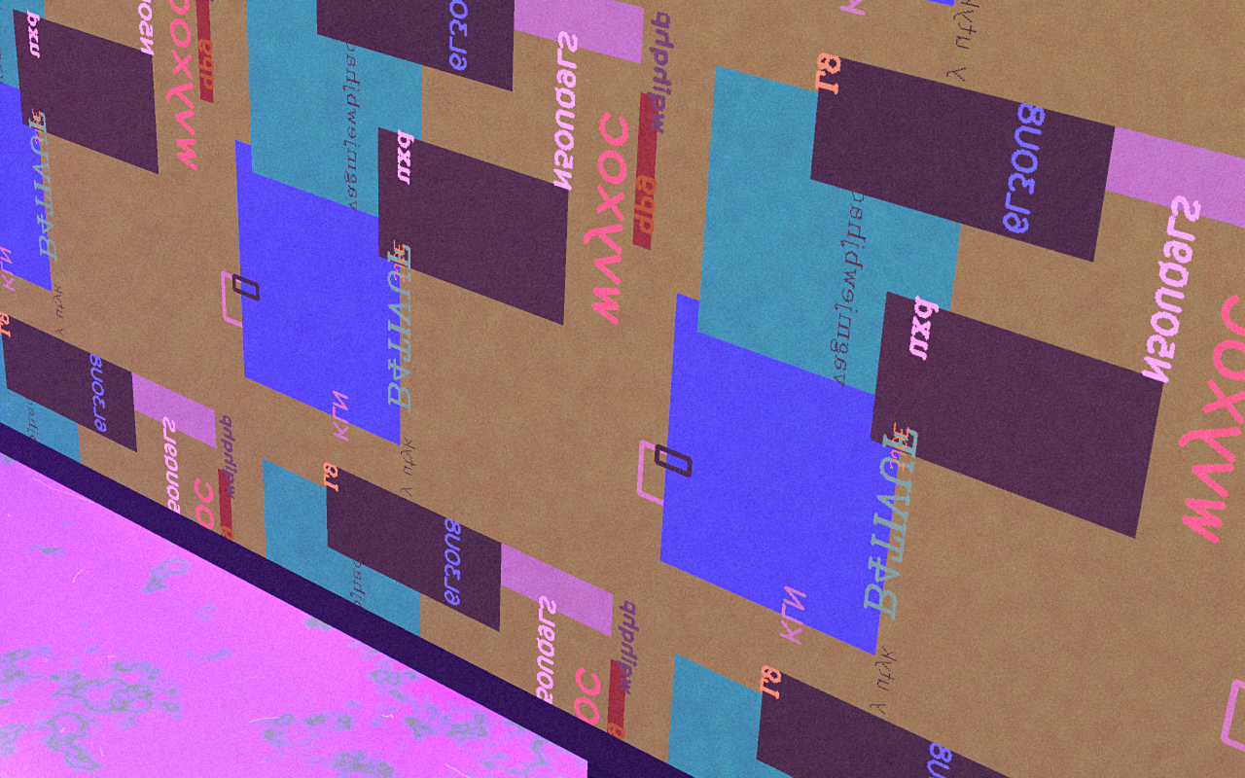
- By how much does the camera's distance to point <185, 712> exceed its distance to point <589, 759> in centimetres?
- About 26.3 cm further away.
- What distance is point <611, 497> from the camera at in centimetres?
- Looks like 43.1 cm.
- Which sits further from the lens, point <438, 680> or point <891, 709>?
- Point <438, 680> is farther.
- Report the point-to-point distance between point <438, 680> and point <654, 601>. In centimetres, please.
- About 8.2 cm, straight-line.
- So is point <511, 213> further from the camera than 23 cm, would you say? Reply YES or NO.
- YES.
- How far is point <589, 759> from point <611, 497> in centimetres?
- The distance is about 7.1 cm.
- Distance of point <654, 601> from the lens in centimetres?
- Estimated at 43.2 cm.
